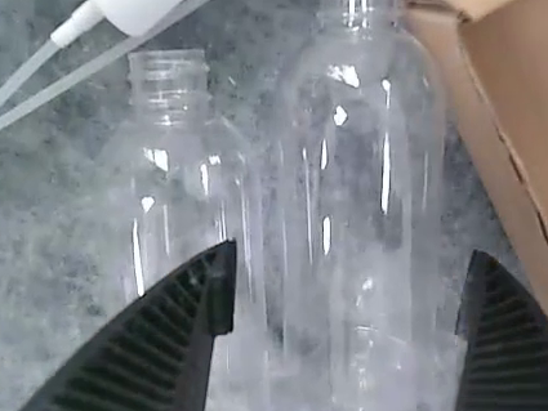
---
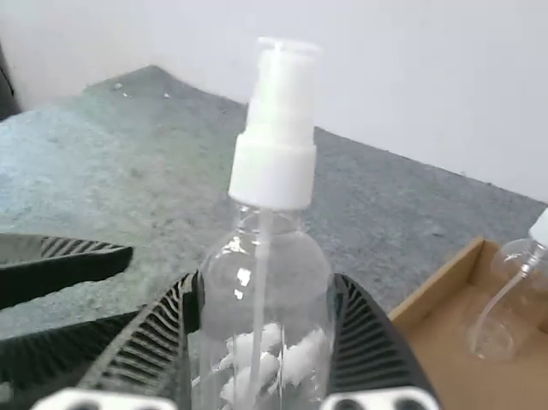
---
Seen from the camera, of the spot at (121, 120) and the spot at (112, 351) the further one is the spot at (121, 120).
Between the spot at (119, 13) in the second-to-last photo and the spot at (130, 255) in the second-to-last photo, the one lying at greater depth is the spot at (130, 255) in the second-to-last photo.
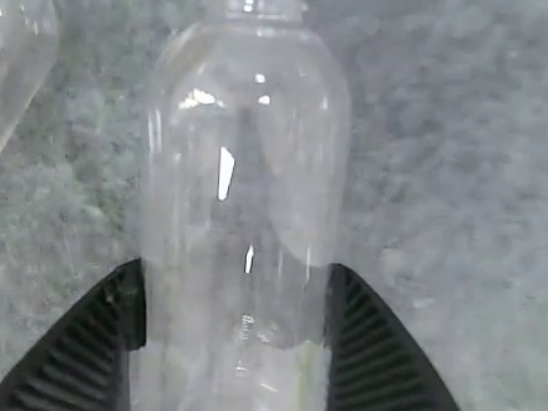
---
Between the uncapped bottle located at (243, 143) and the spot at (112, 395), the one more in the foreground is the spot at (112, 395).
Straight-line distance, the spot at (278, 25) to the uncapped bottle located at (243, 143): 1.3 in.
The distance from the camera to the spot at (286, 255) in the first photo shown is 7.6 in.
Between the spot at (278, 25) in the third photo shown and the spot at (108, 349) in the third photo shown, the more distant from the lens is the spot at (278, 25) in the third photo shown.
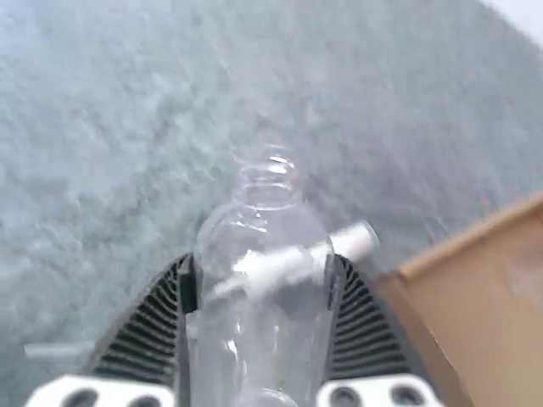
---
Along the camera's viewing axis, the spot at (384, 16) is 14.7 in out.
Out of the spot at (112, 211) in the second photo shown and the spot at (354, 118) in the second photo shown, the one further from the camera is the spot at (354, 118) in the second photo shown.
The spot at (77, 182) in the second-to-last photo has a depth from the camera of 6.4 in.
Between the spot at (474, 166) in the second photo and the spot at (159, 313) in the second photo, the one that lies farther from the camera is the spot at (474, 166) in the second photo.
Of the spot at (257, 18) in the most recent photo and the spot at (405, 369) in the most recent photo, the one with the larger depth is the spot at (257, 18) in the most recent photo.
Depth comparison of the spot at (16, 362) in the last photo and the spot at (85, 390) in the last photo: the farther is the spot at (16, 362) in the last photo.
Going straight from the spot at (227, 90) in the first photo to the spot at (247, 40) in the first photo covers 0.6 in.
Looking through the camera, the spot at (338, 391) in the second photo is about 3.2 in away.
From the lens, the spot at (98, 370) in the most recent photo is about 3.2 in away.
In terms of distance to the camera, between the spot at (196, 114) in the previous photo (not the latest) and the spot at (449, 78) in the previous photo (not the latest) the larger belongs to the spot at (449, 78) in the previous photo (not the latest).
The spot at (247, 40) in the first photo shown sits 6.8 in from the camera.
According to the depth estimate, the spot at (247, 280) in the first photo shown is 7.7 in from the camera.
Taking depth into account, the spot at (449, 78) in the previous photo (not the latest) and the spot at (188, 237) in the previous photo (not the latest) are 3.7 in apart.
